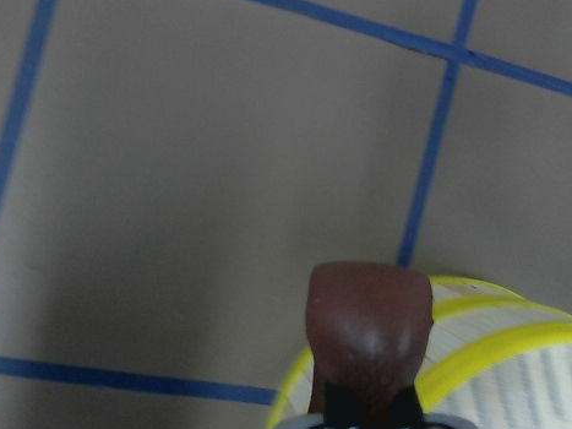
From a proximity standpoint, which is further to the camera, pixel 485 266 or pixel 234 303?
pixel 485 266

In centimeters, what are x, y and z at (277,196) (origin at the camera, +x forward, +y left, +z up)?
(34.7, 0.5, 1.1)

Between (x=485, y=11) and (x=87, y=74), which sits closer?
(x=87, y=74)

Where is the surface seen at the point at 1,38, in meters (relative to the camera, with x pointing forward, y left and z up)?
(0.310, 0.152, 0.095)

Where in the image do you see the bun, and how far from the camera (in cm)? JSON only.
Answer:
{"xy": [369, 321], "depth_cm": 14.7}

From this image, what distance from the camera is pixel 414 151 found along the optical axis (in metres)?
0.363

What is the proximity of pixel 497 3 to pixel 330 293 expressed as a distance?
29.7 centimetres

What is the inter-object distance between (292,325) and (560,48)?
0.862 feet

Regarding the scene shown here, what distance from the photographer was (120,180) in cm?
32.8

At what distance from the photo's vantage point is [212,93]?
0.335 m

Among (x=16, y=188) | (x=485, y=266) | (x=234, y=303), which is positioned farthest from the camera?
(x=485, y=266)

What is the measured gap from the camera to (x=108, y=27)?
321mm

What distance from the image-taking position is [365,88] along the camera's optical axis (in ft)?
1.159

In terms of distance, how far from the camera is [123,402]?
0.336 metres

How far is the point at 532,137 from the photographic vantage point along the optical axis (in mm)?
379

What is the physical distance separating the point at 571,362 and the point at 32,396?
0.962 ft

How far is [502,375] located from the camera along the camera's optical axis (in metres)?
0.294

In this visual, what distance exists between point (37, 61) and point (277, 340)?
0.210 m
